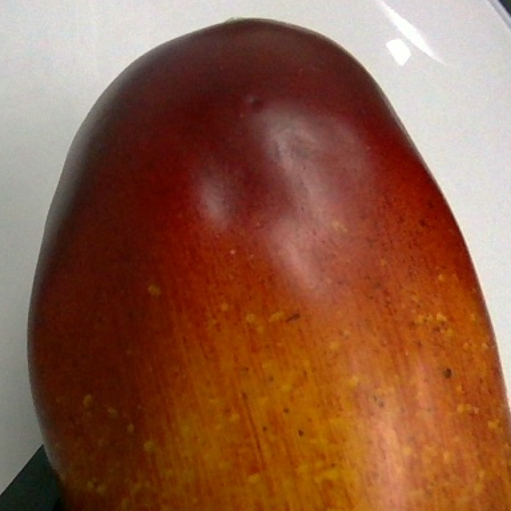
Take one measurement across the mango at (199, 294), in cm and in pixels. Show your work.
Real span ≈ 5.8 cm
Opposite edges: (33, 294), (481, 294)
Span in pixels = 481 − 33 = 448 px
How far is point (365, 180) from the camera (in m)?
0.066
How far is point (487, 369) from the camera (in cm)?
6.6
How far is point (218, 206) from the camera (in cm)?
6.3
